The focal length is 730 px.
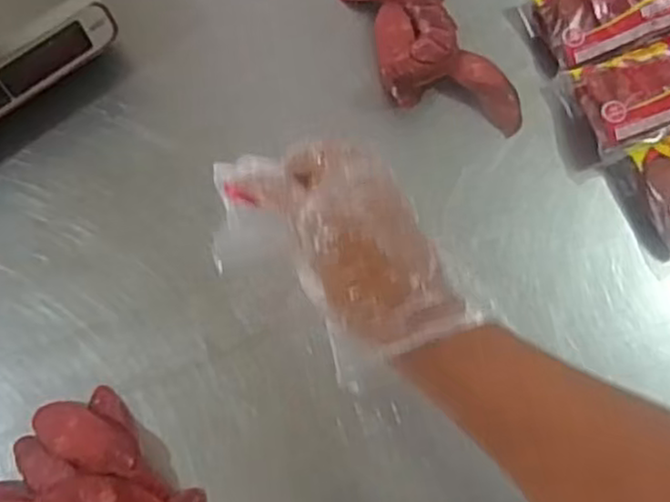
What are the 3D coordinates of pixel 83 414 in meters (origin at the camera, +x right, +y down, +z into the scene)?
(-0.211, 0.134, 0.622)

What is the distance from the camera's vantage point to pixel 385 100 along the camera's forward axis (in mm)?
735

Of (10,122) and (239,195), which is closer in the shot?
(239,195)

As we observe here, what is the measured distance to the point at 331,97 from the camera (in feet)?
2.416

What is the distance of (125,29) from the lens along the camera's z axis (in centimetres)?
74.8

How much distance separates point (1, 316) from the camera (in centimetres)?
67.4

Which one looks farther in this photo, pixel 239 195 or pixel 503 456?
pixel 239 195

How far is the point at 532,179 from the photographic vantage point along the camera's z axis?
0.710 metres

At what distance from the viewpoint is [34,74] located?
0.694 metres

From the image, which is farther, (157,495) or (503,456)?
(157,495)

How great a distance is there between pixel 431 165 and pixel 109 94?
338 mm

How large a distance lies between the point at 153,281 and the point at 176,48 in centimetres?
25.5

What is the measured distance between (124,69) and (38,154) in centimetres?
12.3

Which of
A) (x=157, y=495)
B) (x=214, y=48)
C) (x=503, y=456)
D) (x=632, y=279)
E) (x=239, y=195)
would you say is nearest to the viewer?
(x=503, y=456)

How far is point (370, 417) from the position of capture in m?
0.642

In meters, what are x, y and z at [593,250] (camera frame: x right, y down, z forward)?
(0.238, -0.003, 0.687)

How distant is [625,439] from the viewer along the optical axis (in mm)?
399

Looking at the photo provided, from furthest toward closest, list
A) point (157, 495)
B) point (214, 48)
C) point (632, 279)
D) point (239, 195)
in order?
point (214, 48) → point (632, 279) → point (157, 495) → point (239, 195)

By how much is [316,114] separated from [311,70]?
0.055 meters

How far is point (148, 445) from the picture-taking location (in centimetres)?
63.3

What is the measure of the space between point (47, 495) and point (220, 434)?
14.2 centimetres

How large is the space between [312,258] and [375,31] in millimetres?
361

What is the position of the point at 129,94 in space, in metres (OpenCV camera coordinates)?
(-0.214, -0.164, 0.735)
